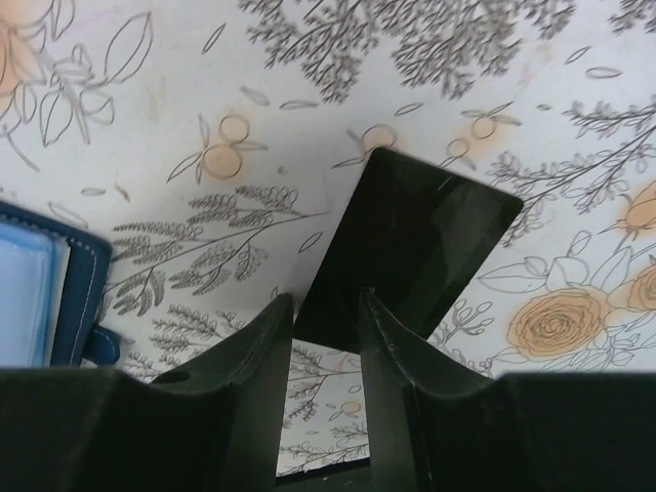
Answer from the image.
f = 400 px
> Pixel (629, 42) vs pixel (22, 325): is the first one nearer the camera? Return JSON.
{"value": true}
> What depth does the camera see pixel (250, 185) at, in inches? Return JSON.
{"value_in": 4.9}
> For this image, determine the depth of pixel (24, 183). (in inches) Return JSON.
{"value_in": 4.8}
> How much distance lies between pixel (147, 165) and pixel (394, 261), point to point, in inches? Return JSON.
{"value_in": 3.4}
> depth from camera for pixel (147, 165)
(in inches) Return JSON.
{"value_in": 4.7}
